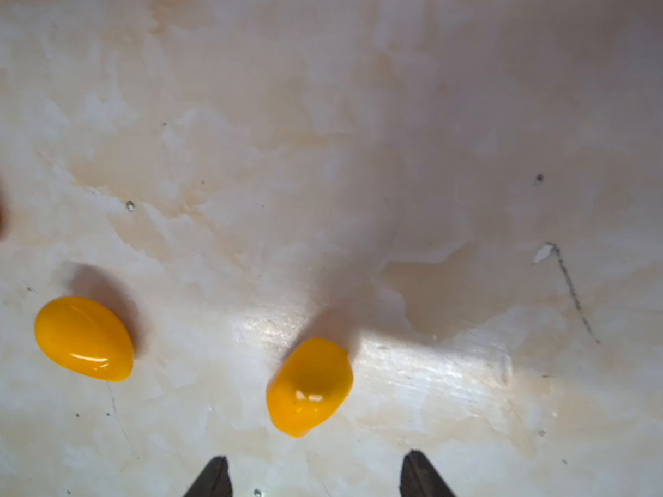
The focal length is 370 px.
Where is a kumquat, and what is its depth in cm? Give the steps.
Location: (309, 387)
Endpoints: (278, 428), (339, 347)
Span in the image = √((339 − 278)² + (428 − 347)²) = 101 px
Actual span ≈ 3.5 cm
Depth = focal length × actual span / span in the image = 370 × 3.5 / 101 = 12.8 cm
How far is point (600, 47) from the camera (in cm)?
9.7
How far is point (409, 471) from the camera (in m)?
0.089
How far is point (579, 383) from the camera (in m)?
0.119
